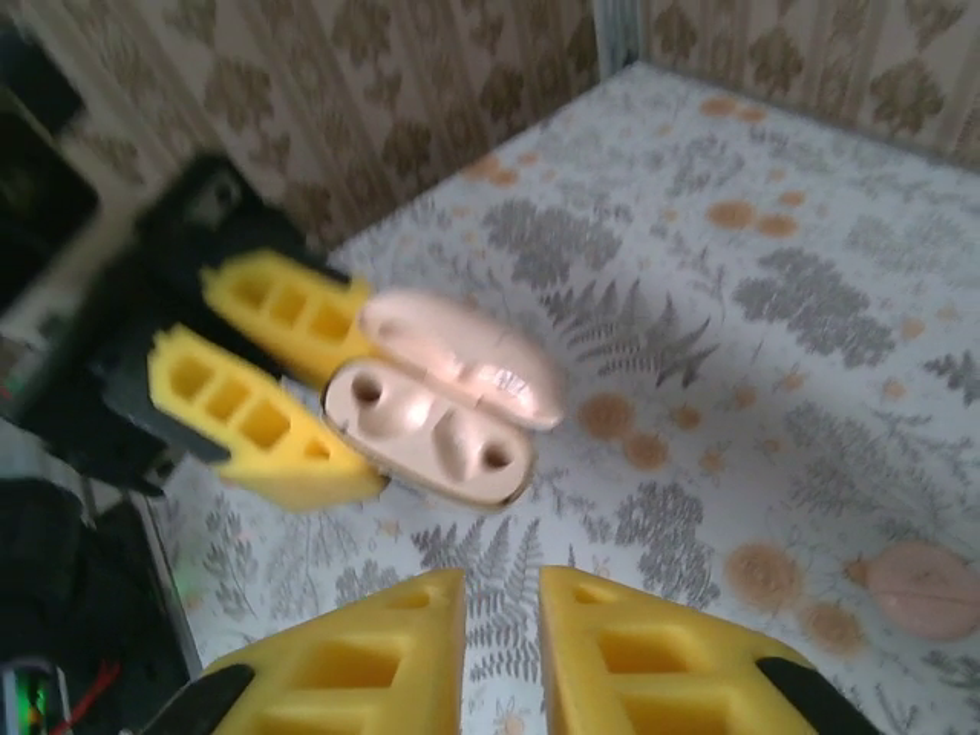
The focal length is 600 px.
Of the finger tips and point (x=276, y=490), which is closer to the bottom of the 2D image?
the finger tips

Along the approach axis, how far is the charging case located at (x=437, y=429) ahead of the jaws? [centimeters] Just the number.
5.3

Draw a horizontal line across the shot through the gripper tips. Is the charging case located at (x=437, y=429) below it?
no

